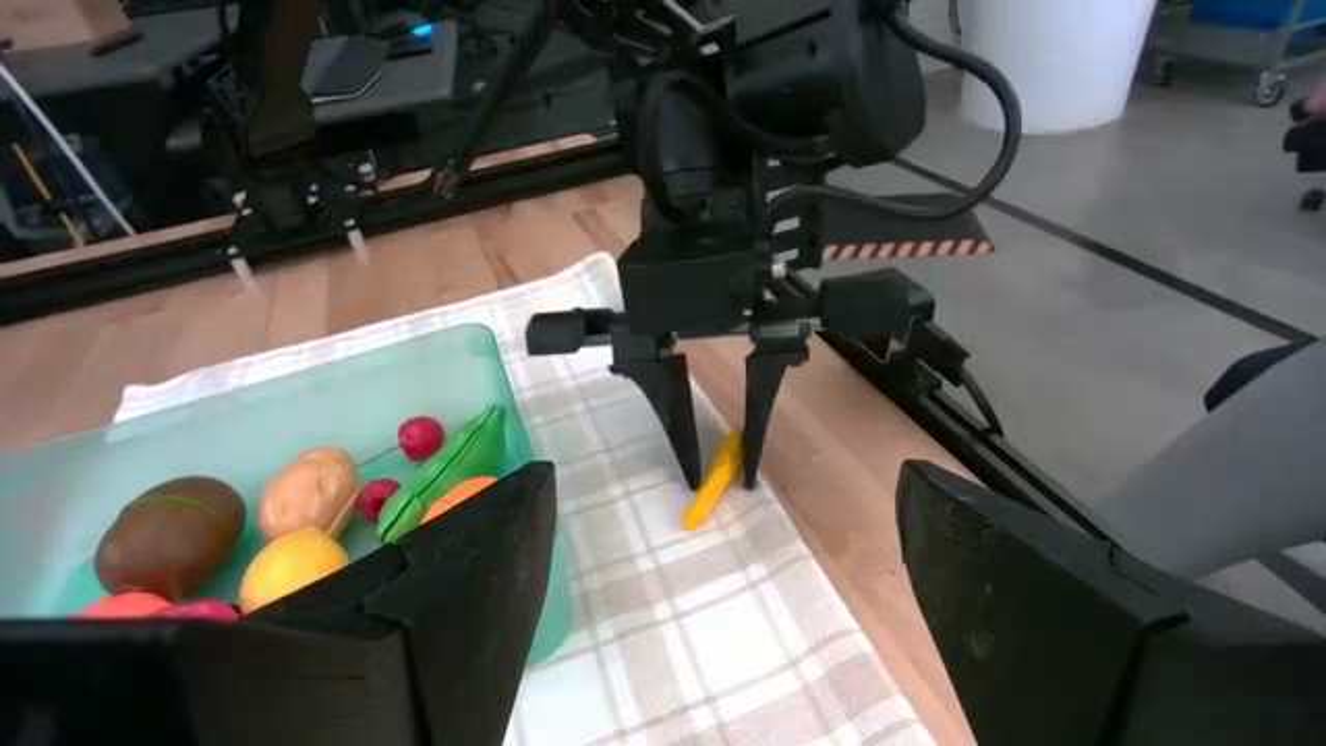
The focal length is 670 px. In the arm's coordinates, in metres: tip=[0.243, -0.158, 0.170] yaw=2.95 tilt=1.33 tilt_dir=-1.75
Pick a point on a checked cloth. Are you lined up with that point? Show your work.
Checked cloth: pixel (715, 653)
Going straight down, the gripper lands: below the image
Offset right in the image: about -0.004 m
Offset up in the image: about 0.085 m
Image right, in the arm's axes = (cos(yaw), sin(yaw)) = (cos(2.95), sin(2.95)) = (-0.982, 0.190)
Image up, in the arm's axes = (-sin(yaw), cos(yaw)) = (-0.190, -0.982)
Move = offset right * image right + offset up * image up = -0.004 * (-0.982, 0.190) + 0.085 * (-0.190, -0.982) = (-0.012, -0.084) m
New position = tip + move = (0.243, -0.158) + (-0.012, -0.084) = (0.231, -0.242) m
Length of the move = sqrt((-0.012)^2 + (-0.084)^2) = 0.085 m
Lined up (within 0.02 m)? 0.085 >= 0.02, so no
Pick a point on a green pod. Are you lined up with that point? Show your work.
Green pod: pixel (471, 454)
Going straight down, the gripper lands: below the image
Offset right in the image: about -0.124 m
Offset up in the image: about 0.188 m
Image right, in the arm's axes = (cos(yaw), sin(yaw)) = (cos(2.95), sin(2.95)) = (-0.982, 0.190)
Image up, in the arm's axes = (-sin(yaw), cos(yaw)) = (-0.190, -0.982)
Move = offset right * image right + offset up * image up = -0.124 * (-0.982, 0.190) + 0.188 * (-0.190, -0.982) = (0.086, -0.208) m
New position = tip + move = (0.243, -0.158) + (0.086, -0.208) = (0.329, -0.366) m
Length of the move = sqrt(0.086^2 + (-0.208)^2) = 0.225 m
Lined up (within 0.02 m)? 0.225 >= 0.02, so no
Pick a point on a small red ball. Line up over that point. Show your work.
Small red ball: pixel (421, 434)
Going straight down, the gripper lands: below the image
Offset right in the image: about -0.163 m
Offset up in the image: about 0.219 m
Image right, in the arm's axes = (cos(yaw), sin(yaw)) = (cos(2.95), sin(2.95)) = (-0.982, 0.190)
Image up, in the arm's axes = (-sin(yaw), cos(yaw)) = (-0.190, -0.982)
Move = offset right * image right + offset up * image up = -0.163 * (-0.982, 0.190) + 0.219 * (-0.190, -0.982) = (0.118, -0.246) m
New position = tip + move = (0.243, -0.158) + (0.118, -0.246) = (0.361, -0.404) m
Length of the move = sqrt(0.118^2 + (-0.246)^2) = 0.273 m
Lined up before moving (within 0.02 m)? 0.273 >= 0.02, so no
